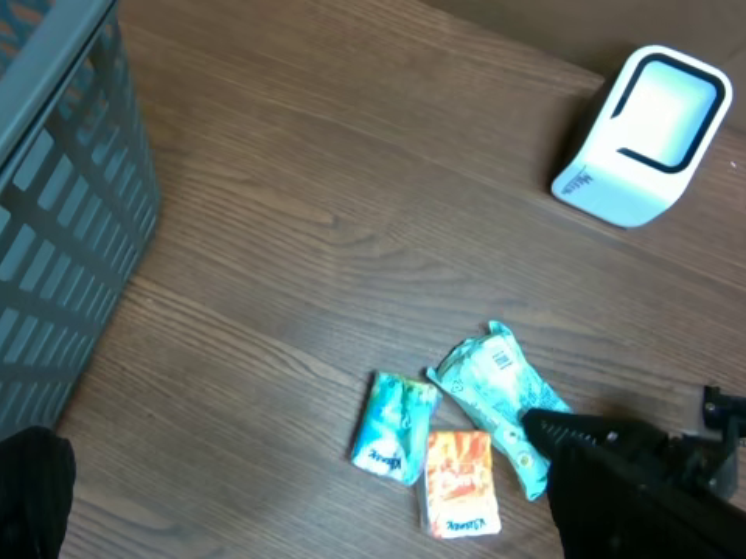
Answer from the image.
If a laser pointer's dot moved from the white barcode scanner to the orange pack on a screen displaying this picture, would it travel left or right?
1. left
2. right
1

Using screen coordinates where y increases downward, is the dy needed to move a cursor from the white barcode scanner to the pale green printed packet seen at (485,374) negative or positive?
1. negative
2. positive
2

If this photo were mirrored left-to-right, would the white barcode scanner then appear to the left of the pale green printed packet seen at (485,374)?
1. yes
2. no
1

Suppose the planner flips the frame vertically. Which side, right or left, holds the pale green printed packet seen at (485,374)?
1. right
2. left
1

